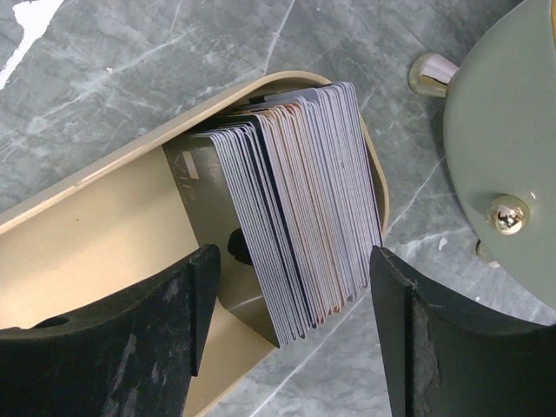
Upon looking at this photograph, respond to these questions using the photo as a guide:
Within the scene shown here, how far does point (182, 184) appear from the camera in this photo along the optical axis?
167 millimetres

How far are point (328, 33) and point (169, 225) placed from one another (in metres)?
0.128

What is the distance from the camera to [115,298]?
0.096 metres

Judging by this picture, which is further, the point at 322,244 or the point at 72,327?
the point at 322,244

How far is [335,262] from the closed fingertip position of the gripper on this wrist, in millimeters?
18

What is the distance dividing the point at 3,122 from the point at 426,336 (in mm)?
159

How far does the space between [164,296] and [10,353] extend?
0.049m

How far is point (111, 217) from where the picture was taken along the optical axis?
16.6cm

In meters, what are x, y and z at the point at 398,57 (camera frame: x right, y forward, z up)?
(0.073, 0.222, 0.091)

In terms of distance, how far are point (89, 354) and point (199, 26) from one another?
14.7 centimetres

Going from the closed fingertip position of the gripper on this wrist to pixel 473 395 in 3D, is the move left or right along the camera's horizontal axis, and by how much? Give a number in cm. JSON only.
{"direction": "right", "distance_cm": 2.5}

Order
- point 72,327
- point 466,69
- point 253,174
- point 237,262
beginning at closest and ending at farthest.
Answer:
point 72,327, point 253,174, point 237,262, point 466,69

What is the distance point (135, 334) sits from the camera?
0.082 meters

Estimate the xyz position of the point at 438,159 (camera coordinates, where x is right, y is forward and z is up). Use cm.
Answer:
(11.2, 25.4, 3.4)

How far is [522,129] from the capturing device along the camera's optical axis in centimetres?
16.9

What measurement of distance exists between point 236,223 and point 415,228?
0.165 metres

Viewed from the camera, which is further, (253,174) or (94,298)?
(94,298)

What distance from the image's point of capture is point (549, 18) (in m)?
0.131

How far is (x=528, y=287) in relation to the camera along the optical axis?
0.243 m

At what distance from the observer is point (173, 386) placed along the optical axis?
103 mm

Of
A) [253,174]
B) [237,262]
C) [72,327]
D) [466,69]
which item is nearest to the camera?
[72,327]

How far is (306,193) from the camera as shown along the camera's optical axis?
5.50 inches

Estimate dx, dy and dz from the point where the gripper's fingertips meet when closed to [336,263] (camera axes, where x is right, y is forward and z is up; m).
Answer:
(0.018, 0.004, -0.005)

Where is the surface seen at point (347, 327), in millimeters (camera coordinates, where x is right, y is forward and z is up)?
(46, 243, -77)

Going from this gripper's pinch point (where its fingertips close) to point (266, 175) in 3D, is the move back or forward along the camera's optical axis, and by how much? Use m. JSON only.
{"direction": "back", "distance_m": 0.019}

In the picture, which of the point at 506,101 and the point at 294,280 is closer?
the point at 294,280

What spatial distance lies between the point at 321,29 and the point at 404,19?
0.061 m
